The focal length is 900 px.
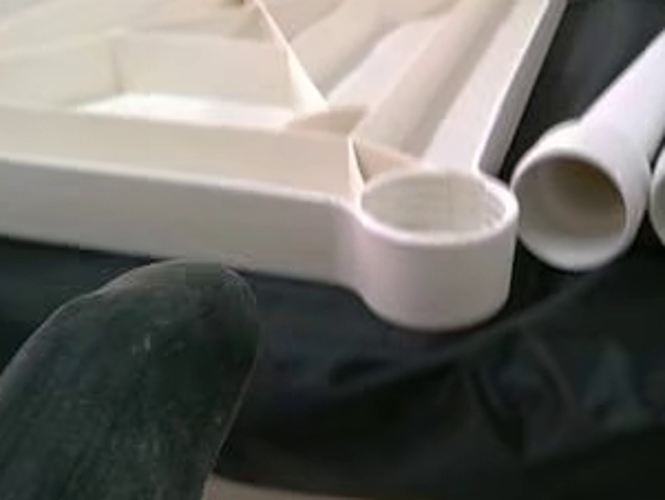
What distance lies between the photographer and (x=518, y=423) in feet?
0.89

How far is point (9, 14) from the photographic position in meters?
0.54

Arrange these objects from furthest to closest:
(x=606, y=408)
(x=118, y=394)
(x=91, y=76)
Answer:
(x=91, y=76) > (x=606, y=408) > (x=118, y=394)

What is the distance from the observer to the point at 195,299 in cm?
9.1

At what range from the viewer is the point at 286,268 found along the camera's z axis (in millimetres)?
313

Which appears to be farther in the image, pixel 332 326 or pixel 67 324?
pixel 332 326

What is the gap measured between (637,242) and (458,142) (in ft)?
0.33

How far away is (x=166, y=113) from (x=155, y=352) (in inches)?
15.67

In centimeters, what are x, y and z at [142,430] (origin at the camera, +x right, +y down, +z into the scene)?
(-1.5, 1.4, 7.5)

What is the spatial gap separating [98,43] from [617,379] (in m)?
0.33

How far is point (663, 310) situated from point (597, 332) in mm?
28

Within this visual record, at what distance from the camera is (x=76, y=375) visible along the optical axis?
7.3 centimetres

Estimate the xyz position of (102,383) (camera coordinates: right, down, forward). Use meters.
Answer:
(-0.018, 0.010, 0.073)

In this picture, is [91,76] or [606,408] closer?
[606,408]

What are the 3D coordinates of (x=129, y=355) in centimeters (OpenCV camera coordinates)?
(-1.6, 0.9, 7.6)

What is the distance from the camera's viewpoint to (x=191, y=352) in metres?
0.09

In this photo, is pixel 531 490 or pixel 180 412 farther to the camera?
pixel 531 490

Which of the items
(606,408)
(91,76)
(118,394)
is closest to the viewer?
(118,394)

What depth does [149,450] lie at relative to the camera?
7.6cm

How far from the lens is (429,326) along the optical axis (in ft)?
0.96

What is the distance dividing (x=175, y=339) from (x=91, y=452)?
17 mm

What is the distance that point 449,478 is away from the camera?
0.28 m

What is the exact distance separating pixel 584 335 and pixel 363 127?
4.92 inches
